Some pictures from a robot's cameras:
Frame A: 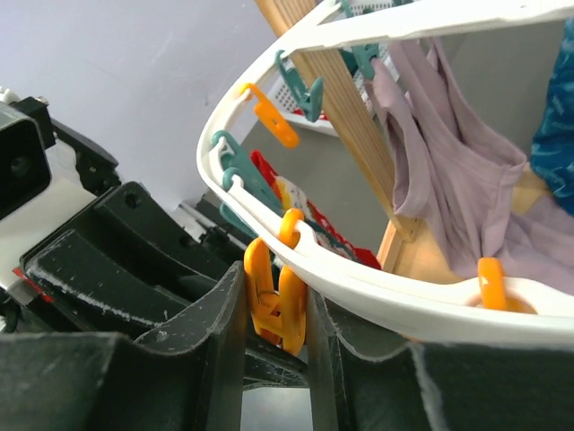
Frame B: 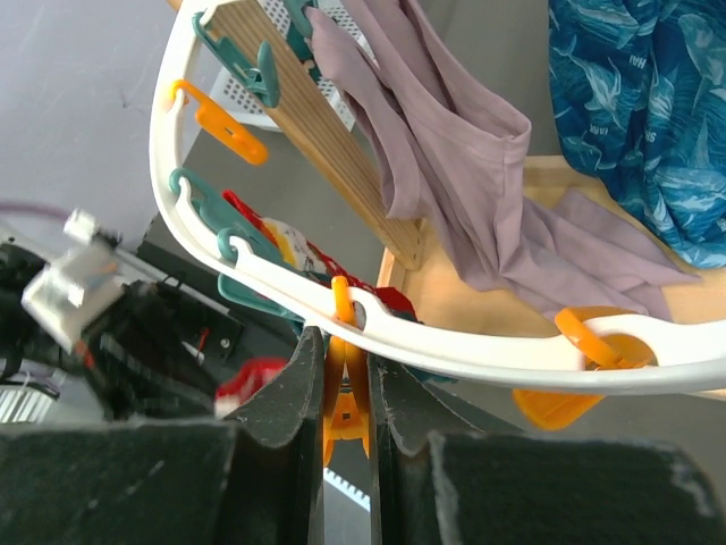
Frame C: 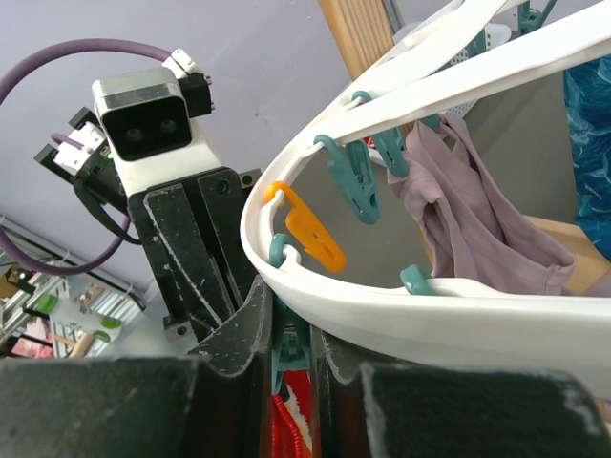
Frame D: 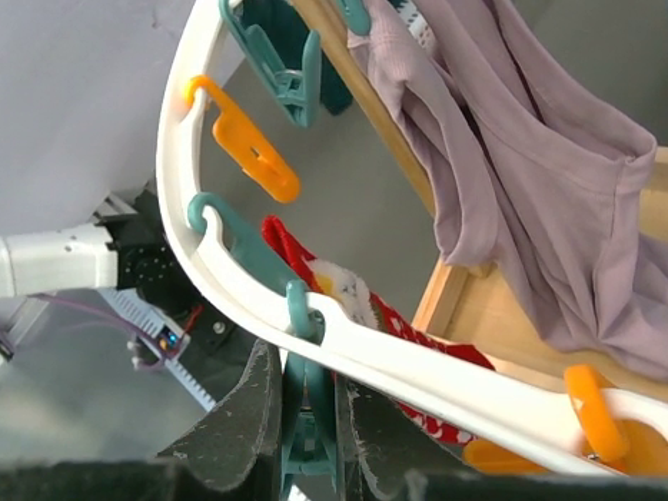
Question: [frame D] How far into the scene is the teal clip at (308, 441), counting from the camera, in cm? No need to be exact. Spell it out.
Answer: twelve centimetres

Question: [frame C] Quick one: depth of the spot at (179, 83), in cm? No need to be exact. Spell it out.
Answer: nineteen centimetres

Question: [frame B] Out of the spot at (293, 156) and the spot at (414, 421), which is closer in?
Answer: the spot at (414, 421)

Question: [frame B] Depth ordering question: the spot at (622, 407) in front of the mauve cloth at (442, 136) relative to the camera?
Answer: no

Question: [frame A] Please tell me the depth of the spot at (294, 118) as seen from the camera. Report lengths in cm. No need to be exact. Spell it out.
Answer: seventy-five centimetres

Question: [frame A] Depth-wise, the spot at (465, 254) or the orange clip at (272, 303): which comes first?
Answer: the orange clip at (272, 303)

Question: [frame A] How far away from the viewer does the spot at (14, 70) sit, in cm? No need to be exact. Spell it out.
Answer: sixty-seven centimetres

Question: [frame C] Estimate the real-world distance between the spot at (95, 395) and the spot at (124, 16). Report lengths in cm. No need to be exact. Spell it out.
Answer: eighty-seven centimetres

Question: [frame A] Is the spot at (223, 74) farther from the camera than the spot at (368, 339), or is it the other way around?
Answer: the spot at (223, 74)

